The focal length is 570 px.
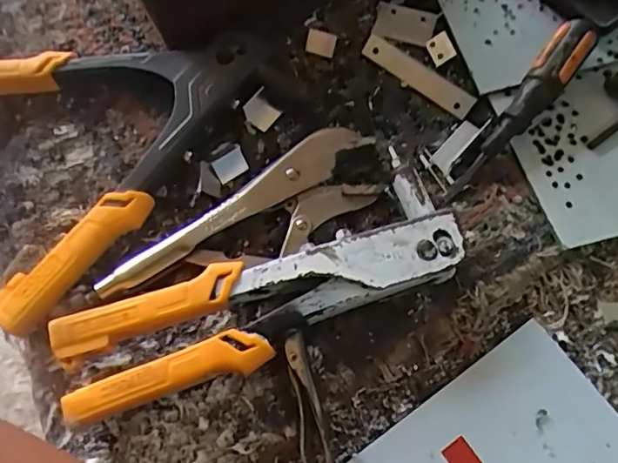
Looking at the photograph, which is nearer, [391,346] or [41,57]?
[391,346]

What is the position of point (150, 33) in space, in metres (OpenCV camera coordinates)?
(-0.124, -0.154, 0.441)

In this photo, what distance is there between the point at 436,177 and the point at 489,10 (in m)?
0.158

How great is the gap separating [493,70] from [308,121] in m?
0.147

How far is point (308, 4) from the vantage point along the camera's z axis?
1.449ft

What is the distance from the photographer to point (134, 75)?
1.331ft

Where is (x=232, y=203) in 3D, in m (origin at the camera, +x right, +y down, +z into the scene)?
(-0.049, -0.018, 0.365)

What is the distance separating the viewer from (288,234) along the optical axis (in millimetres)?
364

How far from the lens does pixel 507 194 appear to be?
38.3 centimetres

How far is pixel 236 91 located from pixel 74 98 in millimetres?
121

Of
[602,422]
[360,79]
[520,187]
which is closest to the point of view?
[602,422]

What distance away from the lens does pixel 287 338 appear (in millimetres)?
340

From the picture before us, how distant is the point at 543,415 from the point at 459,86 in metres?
0.239

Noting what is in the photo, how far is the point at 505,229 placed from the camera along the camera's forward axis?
1.214 ft

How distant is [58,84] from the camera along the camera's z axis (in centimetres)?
40.8

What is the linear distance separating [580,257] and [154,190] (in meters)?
0.288

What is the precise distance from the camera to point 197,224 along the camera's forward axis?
1.182 ft

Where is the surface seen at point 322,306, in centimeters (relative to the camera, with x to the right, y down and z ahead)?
(0.8, 4.3, 32.5)

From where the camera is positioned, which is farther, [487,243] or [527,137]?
[527,137]

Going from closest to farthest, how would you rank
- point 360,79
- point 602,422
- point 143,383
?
point 143,383 < point 602,422 < point 360,79

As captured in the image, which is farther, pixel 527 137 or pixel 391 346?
pixel 527 137

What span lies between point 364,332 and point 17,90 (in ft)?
0.981

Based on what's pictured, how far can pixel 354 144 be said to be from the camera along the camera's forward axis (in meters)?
0.387
